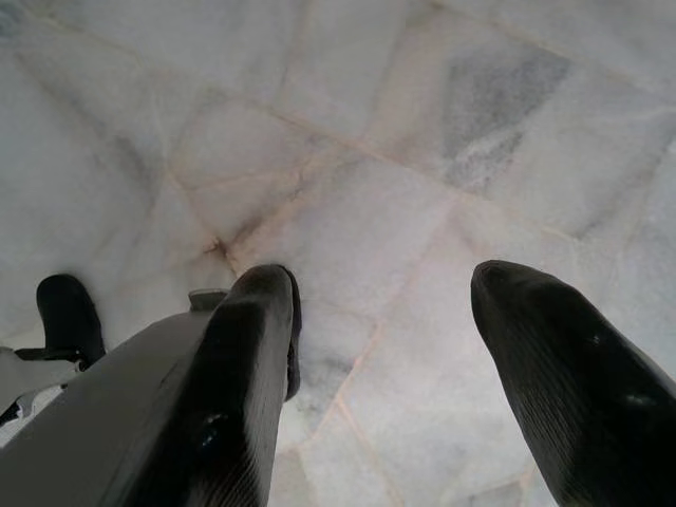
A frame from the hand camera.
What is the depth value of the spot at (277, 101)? I'd say 64.3 centimeters.
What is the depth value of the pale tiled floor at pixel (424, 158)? I'd say 64.2 centimeters.
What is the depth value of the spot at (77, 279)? I'd say 64.0 centimeters.
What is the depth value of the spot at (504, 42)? I'd say 64.7 centimeters.
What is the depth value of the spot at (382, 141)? I'd say 64.3 centimeters.
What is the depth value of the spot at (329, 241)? I'd say 63.9 centimeters.
